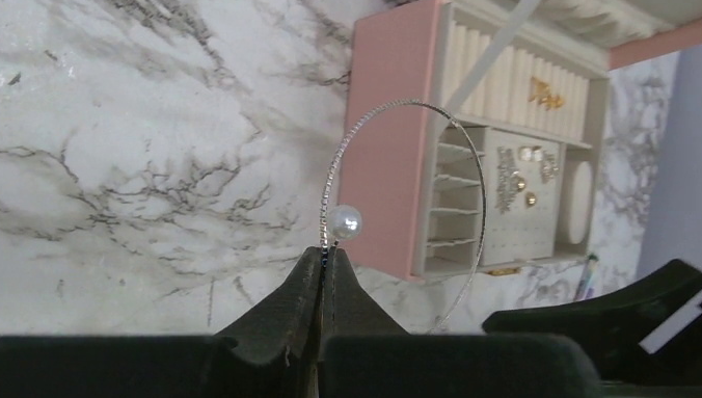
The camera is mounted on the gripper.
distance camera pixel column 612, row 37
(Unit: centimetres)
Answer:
Its depth is about 35.3 centimetres.
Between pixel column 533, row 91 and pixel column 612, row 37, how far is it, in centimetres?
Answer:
7.7 centimetres
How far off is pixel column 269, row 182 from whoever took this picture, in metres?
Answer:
Somewhere near 0.297 metres.
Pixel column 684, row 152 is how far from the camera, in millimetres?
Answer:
It's roughly 728 millimetres from the lens.
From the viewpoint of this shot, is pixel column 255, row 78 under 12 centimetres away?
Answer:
No
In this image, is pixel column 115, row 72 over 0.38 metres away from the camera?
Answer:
No
